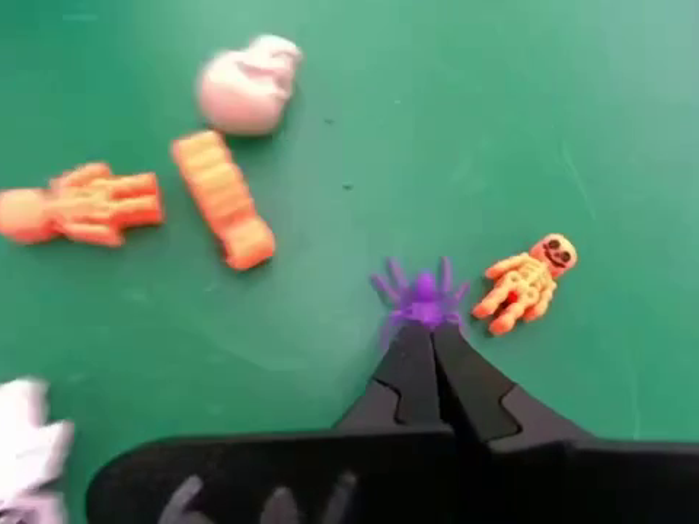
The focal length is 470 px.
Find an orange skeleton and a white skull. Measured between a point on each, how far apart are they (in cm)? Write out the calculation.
Orange skeleton: at (529, 284), depth ≈ 13.1 cm
White skull: at (249, 85), depth ≈ 12.9 cm
Gap in the image plane ≈ 9.5 cm
Depth gap = 13.1 - 12.9 = 0.2 cm
Total distance = sqrt(gap in the image plane^2 + depth gap^2) = sqrt(9.5^2 + 0.2^2) = 9.5 cm
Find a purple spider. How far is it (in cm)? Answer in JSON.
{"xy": [423, 296], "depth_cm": 13.3}
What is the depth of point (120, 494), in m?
0.036
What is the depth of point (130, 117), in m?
0.138
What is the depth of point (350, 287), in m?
0.131
